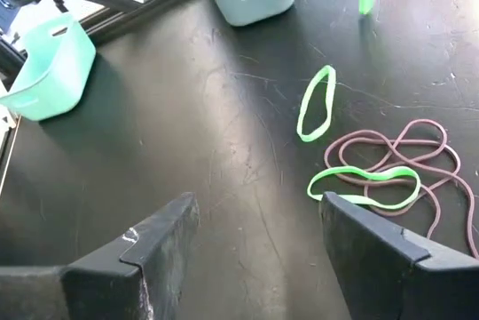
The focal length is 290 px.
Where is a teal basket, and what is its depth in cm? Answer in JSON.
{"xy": [43, 96], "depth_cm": 35.7}
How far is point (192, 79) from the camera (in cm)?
33.9
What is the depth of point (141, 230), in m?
0.074
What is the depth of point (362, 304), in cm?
7.9
